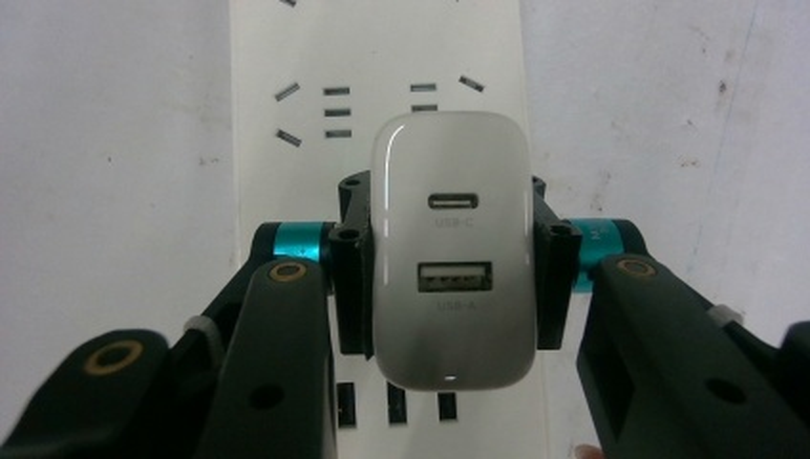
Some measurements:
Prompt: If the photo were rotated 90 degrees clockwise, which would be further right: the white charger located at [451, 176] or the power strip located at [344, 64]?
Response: the power strip

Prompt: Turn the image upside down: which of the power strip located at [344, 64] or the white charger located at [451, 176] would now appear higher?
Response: the white charger

